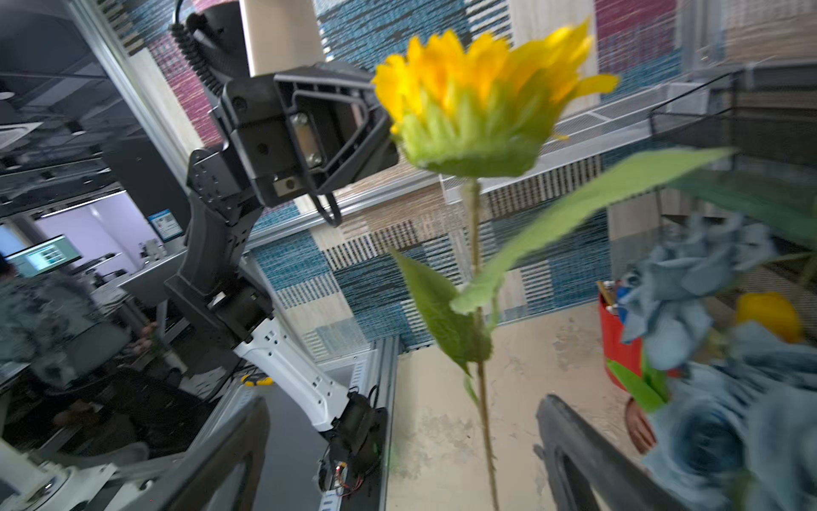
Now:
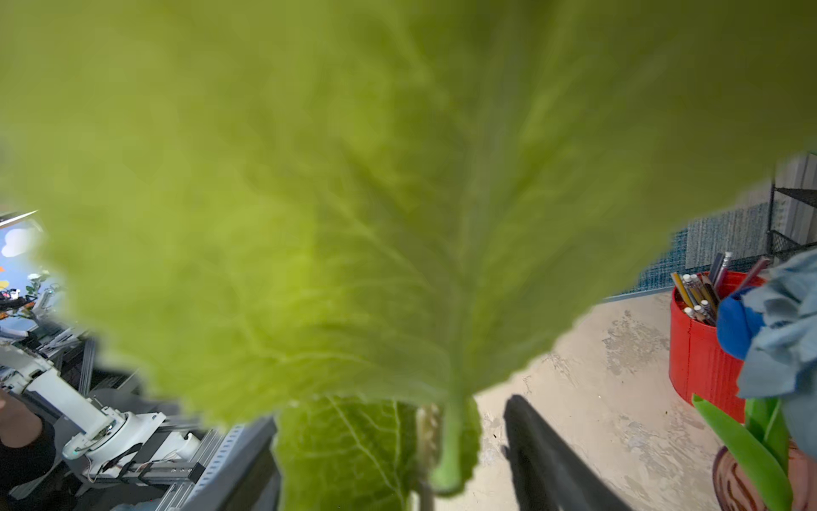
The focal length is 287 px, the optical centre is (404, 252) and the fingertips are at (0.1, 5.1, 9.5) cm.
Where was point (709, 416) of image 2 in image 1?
[620, 374]
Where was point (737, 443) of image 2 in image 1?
[636, 389]
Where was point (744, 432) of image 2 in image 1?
[641, 382]
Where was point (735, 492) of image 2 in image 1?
[639, 428]
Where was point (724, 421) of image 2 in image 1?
[629, 376]
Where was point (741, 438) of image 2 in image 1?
[639, 385]
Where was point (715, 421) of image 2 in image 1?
[623, 377]
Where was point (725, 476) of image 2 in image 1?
[633, 420]
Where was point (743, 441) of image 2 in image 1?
[639, 387]
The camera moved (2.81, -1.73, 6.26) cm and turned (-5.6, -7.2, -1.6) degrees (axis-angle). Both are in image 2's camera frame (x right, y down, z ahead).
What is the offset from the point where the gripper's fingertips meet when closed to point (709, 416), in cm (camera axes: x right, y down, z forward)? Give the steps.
Match in image 1: (620, 374)
Lens distortion: small
Without the rotation = (620, 374) rotated by (5.6, 7.2, 1.6) degrees = (669, 360)
Parallax in y = 360 − 416 = -56 px
Pixels from centre = 360 − 252 = 108 px
Depth = (focal length × move down − pixels from centre × move ahead) ÷ parallax = (287 × (-1.73) − 108 × 6.26) ÷ (-56) = (-496.51 − 676.08) ÷ (-56) = -1172.59 ÷ (-56) = 20.9 cm
Right of the camera ≈ 22.2 cm
Down from the camera ≈ 11.1 cm
From the fingertips = (right, down, depth) − fingertips = (22.2, 11.1, 20.9) − (0.1, 5.1, 9.5) = (22.1, 6.0, 11.4) cm
Would the fingertips close on that exact spot? no
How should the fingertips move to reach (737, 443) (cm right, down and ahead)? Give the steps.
Match in image 1: (636, 389)
Lens distortion: small
Without the rotation = (636, 389) rotated by (5.6, 7.2, 1.6) degrees = (686, 377)
Parallax in y = 377 − 443 = -66 px
Pixels from centre = 377 − 252 = 125 px
Depth = (focal length × move down − pixels from centre × move ahead) ÷ parallax = (287 × (-1.73) − 125 × 6.26) ÷ (-66) = (-496.51 − 782.5) ÷ (-66) = -1279.01 ÷ (-66) = 19.4 cm
Right of the camera ≈ 22.5 cm
Down from the camera ≈ 12.1 cm
From the fingertips = (right, down, depth) − fingertips = (22.5, 12.1, 19.4) − (0.1, 5.1, 9.5) = (22.4, 7.0, 9.9) cm
Would the fingertips close on that exact spot? no
